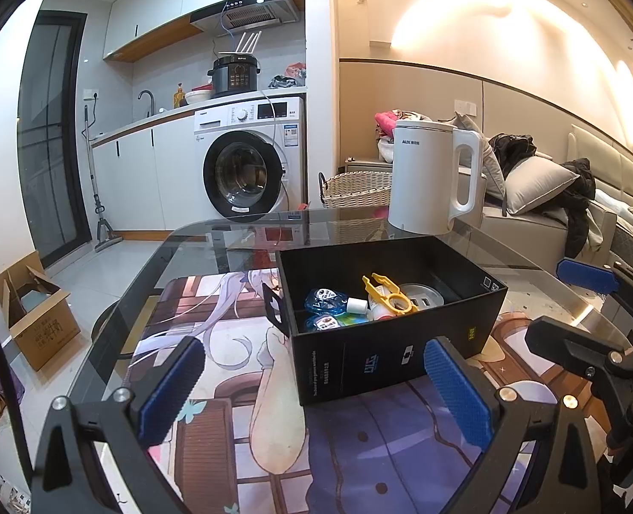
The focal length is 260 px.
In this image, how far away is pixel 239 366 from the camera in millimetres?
206

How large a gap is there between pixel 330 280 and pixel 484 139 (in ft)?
4.176

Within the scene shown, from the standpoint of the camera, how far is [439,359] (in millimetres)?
93

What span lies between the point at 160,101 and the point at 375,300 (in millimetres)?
2413

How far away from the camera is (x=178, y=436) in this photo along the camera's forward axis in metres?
0.136

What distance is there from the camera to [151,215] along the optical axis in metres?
1.600

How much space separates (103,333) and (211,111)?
4.297 ft

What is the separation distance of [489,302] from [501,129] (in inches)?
77.17

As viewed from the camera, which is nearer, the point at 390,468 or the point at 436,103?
the point at 390,468

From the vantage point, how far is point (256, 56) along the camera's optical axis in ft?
4.827

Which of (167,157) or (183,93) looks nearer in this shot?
(167,157)

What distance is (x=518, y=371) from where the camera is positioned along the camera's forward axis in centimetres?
17.2

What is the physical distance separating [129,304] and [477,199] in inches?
23.93

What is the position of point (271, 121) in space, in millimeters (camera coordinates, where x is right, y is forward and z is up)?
(-216, 1134, 656)

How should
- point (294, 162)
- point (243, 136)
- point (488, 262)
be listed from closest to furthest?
point (488, 262) < point (243, 136) < point (294, 162)

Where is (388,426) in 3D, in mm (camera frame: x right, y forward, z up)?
(50, 151, -119)

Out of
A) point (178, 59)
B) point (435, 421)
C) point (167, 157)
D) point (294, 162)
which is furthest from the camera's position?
point (178, 59)

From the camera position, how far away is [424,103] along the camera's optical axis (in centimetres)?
144.8

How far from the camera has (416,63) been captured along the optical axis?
1339 millimetres

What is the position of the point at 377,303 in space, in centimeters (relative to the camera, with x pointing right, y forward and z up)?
(5.9, 24.4, -4.4)

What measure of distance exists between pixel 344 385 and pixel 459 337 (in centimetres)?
9.9

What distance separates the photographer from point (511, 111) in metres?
1.304

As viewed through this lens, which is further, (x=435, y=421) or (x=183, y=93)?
(x=183, y=93)
